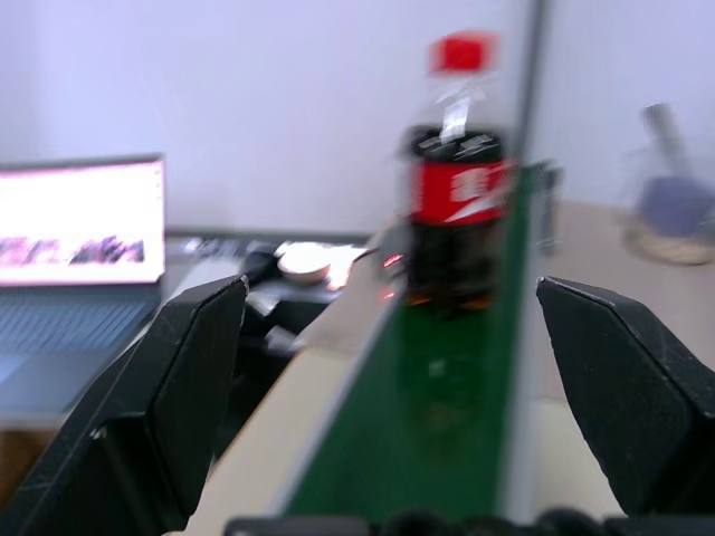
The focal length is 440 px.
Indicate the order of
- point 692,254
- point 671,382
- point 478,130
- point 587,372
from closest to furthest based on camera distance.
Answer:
point 671,382 < point 587,372 < point 478,130 < point 692,254

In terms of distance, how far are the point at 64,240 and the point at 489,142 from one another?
820mm

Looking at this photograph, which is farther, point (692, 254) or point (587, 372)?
point (692, 254)

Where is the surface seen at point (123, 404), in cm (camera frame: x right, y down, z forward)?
(-3.2, 1.9, 6.1)

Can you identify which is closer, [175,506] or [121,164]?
[175,506]

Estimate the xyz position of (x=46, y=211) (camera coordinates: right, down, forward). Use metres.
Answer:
(-0.556, -0.105, 0.779)

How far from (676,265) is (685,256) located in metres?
0.017

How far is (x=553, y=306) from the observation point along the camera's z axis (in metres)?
0.101

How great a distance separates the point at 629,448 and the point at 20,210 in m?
0.977

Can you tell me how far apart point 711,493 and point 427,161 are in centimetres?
19.8

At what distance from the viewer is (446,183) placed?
0.237m

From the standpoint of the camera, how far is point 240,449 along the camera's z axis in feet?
0.694

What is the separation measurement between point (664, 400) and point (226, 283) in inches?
3.22

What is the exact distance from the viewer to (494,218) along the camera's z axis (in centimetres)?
25.1

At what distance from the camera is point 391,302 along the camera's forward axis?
0.287 m

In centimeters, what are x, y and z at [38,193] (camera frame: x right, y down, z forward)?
(-56.4, -13.6, 77.0)

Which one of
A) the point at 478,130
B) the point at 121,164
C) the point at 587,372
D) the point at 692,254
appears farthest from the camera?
the point at 121,164

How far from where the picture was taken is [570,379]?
9.2 cm

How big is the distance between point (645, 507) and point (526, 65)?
77.4 cm

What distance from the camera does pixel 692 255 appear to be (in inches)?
17.72

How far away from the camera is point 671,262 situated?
0.449 m

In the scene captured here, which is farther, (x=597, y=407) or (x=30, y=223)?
(x=30, y=223)

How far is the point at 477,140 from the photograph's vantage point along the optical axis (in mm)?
230
